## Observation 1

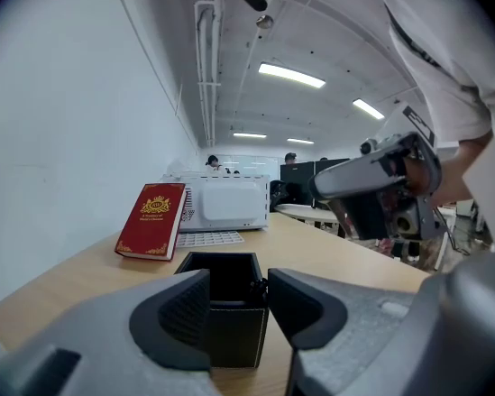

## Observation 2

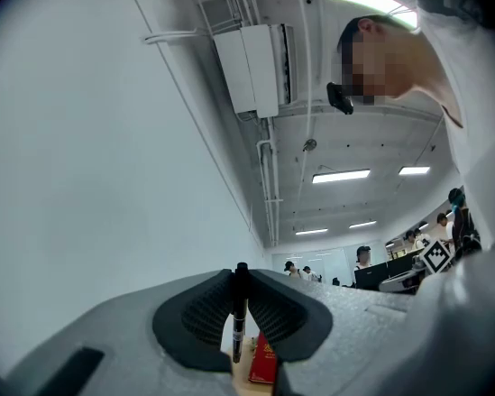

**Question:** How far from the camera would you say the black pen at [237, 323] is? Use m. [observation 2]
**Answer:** 0.10

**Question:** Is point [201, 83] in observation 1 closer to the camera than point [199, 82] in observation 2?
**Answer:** no

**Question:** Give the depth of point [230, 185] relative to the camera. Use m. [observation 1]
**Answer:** 0.55

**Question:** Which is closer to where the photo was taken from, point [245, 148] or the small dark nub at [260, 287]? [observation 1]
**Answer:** small dark nub at [260, 287]

